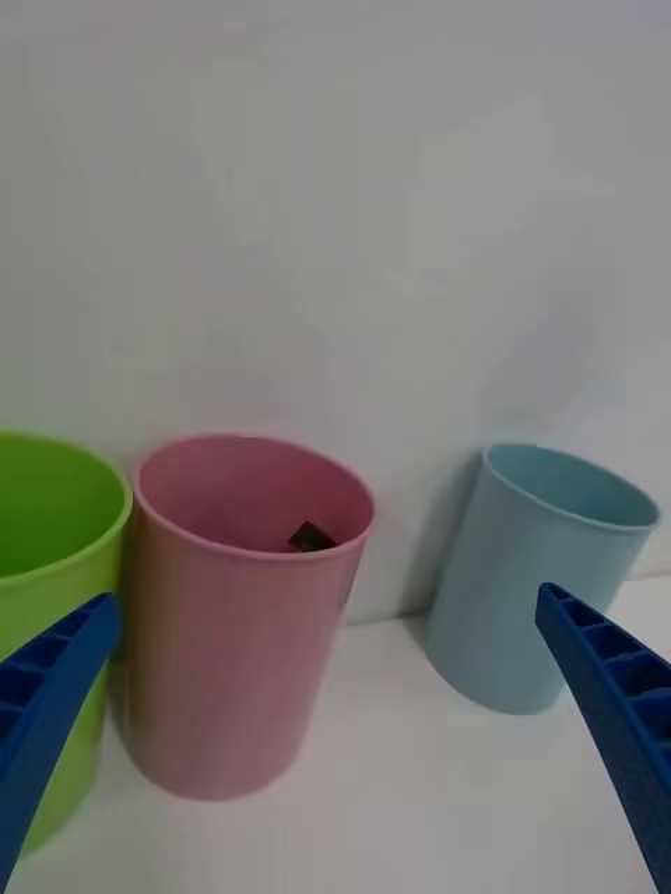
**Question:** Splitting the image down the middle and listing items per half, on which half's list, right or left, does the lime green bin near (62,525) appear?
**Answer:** Left

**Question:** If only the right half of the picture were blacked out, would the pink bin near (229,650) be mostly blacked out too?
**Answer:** No

